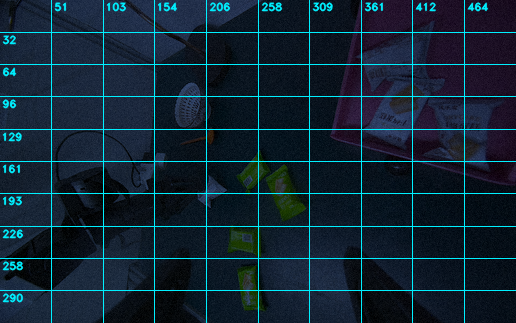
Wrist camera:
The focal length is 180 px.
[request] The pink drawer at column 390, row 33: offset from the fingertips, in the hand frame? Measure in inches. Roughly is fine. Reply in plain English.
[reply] Travel 6 inches right, 5 inches up and 8 inches forward.
